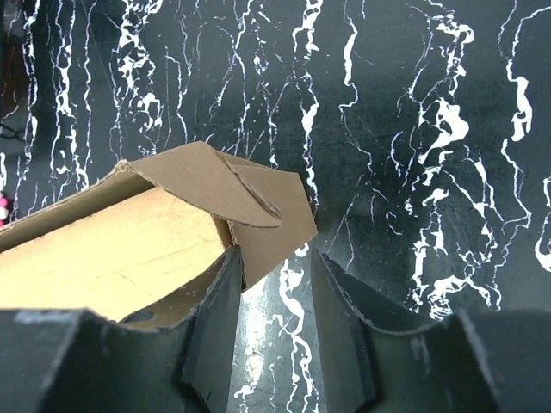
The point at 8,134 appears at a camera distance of 0.45 metres.
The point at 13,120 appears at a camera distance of 0.45 metres.
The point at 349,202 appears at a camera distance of 0.31 metres.
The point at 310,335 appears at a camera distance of 0.32 metres.
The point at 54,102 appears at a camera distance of 0.43 metres.
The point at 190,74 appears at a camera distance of 0.37 metres.
